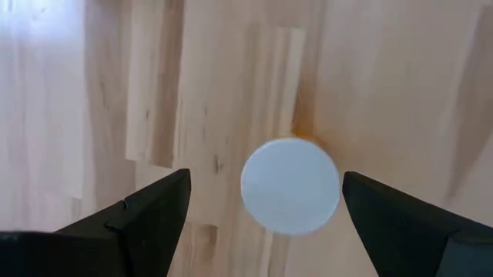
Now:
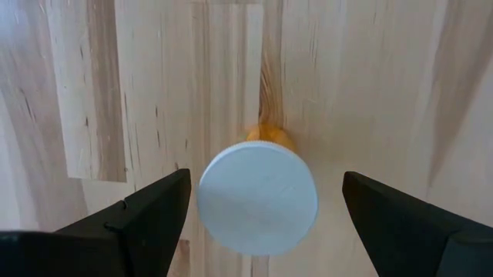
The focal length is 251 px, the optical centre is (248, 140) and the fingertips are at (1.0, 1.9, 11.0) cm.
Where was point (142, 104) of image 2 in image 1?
[194, 103]
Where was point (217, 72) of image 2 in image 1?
[260, 82]
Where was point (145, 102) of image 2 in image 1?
[195, 102]
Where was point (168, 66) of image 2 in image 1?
[220, 74]
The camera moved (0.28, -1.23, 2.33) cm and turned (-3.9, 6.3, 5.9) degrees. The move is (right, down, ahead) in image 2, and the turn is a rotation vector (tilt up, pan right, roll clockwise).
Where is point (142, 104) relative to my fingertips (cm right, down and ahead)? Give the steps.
In image 1: (194, 103)
Lens distortion: small
Without the rotation = (194, 103) rotated by (3.9, -6.3, -5.9) degrees = (159, 91)
Shift in x = 159 - 142 = 17 px
Pixels from centre = 159 - 248 = -89 px
Depth = (focal length * move right - pixels from centre * move ahead) / shift = (251 * 0.28 - (-89) * 2.33) / 17 = (70.28 - (-207.37)) / 17 = 277.65 / 17 = 16.3 cm
Right of the camera = (x - centre x) * depth / focal length = (142 - 248) * 16.3 / 251 = -6.9 cm
Down from the camera = (y - centre y) * depth / focal length = (104 - 140) * 16.3 / 251 = -2.3 cm
From the fingertips = (right, down, depth) - fingertips = (-6.9, -2.3, 16.3) - (1.0, 1.9, 11.0) = (-7.9, -4.2, 5.3) cm
Between the fingers? no
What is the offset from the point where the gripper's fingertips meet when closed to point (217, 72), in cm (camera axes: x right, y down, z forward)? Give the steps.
In image 1: (260, 82)
Lens distortion: small
Without the rotation = (260, 82) rotated by (3.9, -6.3, -5.9) degrees = (225, 64)
Shift in x = 225 - 217 = 8 px, too small to triangulate
Estimated depth ~ 14.8 cm
Right of the camera = (x - centre x) * depth / focal length = (217 - 248) * 14.8 / 251 = -1.8 cm
Down from the camera = (y - centre y) * depth / focal length = (72 - 140) * 14.8 / 251 = -4.0 cm
From the fingertips = (right, down, depth) - fingertips = (-1.8, -4.0, 14.8) - (1.0, 1.9, 11.0) = (-2.8, -5.9, 3.8) cm
Between the fingers? no
